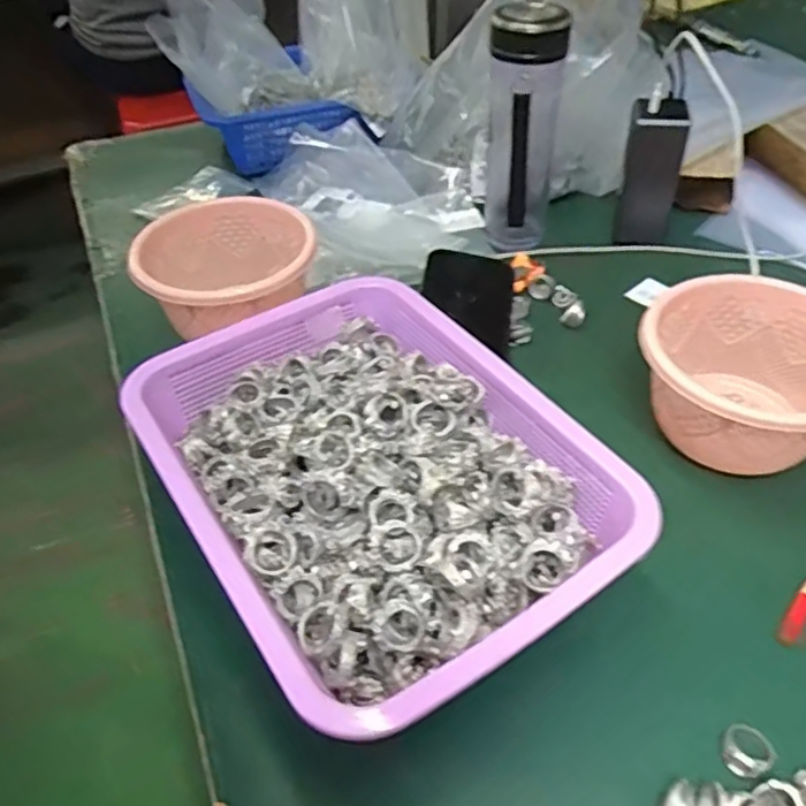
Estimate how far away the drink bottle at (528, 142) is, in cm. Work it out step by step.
Endpoints: (529, 0), (523, 251)
True span ≈ 22.7 cm
Apparent span = sqrt((529 - 523)^2 + (251 - 0)^2) = 251 px
Focal length ≈ 710 px
Distance from the camera = focal length * true span / apparent span = 710 * 22.7 / 251 = 64.2 cm
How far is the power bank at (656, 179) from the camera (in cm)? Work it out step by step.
Endpoints: (665, 97), (641, 244)
True span ≈ 14.4 cm
Apparent span = sqrt((665 - 641)^2 + (244 - 97)^2) = 149 px
Distance from the camera = focal length * true span / apparent span = 710 * 14.4 / 149 = 68.6 cm
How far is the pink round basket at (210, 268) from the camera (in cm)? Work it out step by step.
Endpoints: (140, 289), (310, 221)
True span ≈ 15.3 cm
Apparent span = sqrt((310 - 140)^2 + (289 - 221)^2) = 183 px
Distance from the camera = focal length * true span / apparent span = 710 * 15.3 / 183 = 59.4 cm
